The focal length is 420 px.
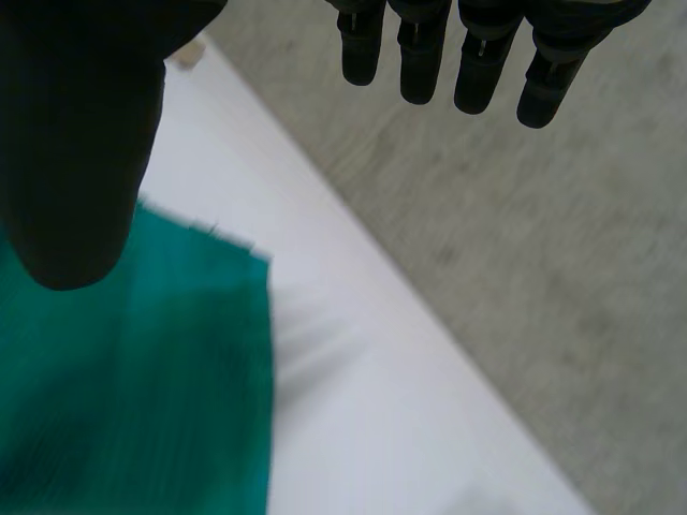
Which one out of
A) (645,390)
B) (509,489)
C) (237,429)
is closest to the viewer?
(237,429)

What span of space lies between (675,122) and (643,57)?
0.083 m

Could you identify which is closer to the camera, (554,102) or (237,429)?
(554,102)

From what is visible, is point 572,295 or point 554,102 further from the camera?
point 572,295

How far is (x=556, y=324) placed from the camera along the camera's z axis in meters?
0.540

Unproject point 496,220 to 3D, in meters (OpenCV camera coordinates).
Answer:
(0.209, -0.045, 0.563)

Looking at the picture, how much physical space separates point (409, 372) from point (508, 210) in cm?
26.2

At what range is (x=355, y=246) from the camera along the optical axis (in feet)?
1.893

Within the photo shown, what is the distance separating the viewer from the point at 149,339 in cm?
24.7

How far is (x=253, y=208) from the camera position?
44.1 cm

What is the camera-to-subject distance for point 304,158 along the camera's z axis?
0.678m

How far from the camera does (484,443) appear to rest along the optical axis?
0.453 meters

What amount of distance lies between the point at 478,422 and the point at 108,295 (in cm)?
40.8

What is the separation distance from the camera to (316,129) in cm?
67.7

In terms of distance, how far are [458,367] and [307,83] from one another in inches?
19.16

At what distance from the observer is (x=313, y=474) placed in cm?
26.4

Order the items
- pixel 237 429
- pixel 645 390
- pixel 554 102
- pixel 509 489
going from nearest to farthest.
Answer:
1. pixel 554 102
2. pixel 237 429
3. pixel 509 489
4. pixel 645 390

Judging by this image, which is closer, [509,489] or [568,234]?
[509,489]

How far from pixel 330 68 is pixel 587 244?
44.6cm

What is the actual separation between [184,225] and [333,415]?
7.35 inches

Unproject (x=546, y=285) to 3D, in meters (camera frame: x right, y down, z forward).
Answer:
(0.266, 0.041, 0.541)

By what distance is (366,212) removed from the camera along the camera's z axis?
0.649 meters

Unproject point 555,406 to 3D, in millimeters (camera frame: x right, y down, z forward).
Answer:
(282, 199, 548)
